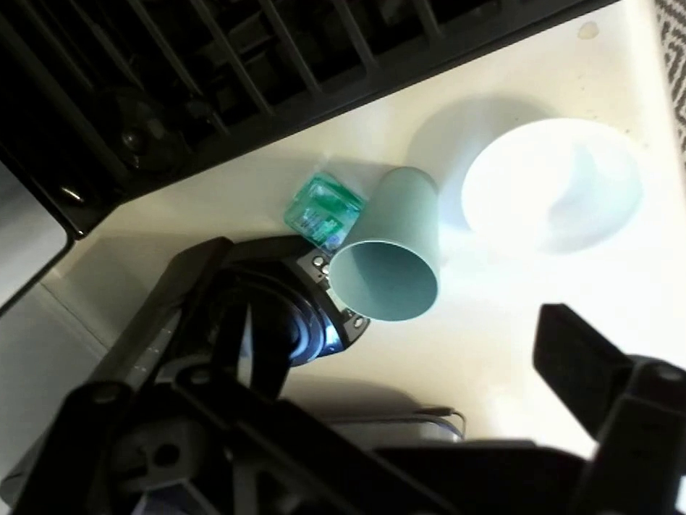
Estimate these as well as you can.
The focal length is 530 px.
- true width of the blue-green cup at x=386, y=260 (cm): 7.4
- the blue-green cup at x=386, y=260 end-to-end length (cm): 13.2
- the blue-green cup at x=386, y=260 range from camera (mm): 490
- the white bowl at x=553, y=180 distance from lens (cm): 44.9
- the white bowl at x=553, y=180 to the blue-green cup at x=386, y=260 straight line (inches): 6.1
